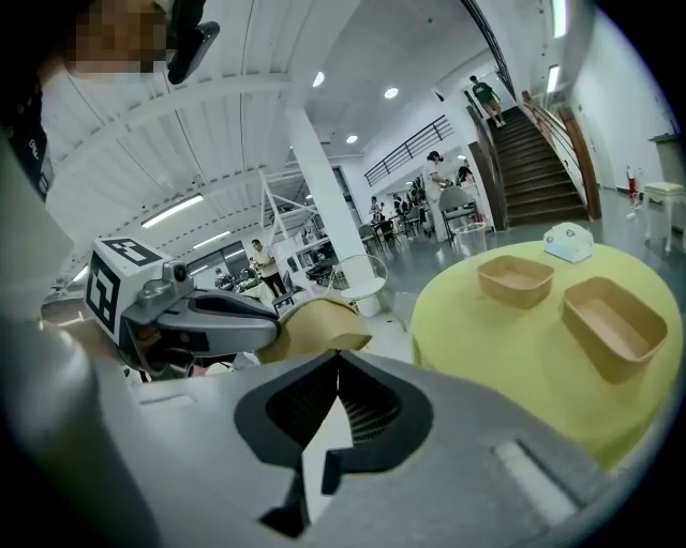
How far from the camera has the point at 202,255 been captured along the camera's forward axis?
4113 millimetres

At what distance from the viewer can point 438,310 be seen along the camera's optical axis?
31.3 centimetres

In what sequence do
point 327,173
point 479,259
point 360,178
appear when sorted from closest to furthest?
point 479,259 → point 327,173 → point 360,178

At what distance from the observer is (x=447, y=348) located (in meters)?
0.22

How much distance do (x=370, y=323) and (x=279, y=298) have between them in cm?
171.2

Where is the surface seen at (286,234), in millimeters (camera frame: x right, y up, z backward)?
(-579, 386, -1634)

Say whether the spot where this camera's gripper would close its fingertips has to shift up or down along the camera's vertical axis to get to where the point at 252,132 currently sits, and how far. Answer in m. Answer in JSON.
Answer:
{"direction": "up", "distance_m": 2.043}

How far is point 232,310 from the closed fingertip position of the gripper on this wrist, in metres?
0.12

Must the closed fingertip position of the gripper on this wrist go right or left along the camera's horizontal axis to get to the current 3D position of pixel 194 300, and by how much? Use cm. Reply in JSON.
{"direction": "left", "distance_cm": 13.7}

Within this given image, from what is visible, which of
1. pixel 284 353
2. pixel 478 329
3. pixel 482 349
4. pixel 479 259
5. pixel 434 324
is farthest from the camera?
pixel 479 259

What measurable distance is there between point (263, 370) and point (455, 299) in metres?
0.39

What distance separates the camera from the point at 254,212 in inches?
179.62

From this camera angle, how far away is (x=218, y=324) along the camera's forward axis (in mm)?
104

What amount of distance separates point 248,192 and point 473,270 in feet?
14.43

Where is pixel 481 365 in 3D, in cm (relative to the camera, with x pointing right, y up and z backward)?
(18.8, -12.7, -15.9)

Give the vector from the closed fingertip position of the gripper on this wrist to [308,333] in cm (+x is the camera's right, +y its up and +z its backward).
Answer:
(-2.2, 0.0, -2.5)

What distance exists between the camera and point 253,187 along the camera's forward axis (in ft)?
10.82

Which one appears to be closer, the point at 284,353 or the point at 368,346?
the point at 284,353

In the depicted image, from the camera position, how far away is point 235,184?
2.51m

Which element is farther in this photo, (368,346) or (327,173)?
(327,173)

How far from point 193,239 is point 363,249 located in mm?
5095

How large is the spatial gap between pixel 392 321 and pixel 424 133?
6917mm

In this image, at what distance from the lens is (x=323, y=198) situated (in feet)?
5.34

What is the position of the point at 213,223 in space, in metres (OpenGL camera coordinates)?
(-3.713, 1.409, -3.889)

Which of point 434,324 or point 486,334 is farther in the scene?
point 434,324

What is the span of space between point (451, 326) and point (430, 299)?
0.12m

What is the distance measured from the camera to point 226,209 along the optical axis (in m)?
3.59
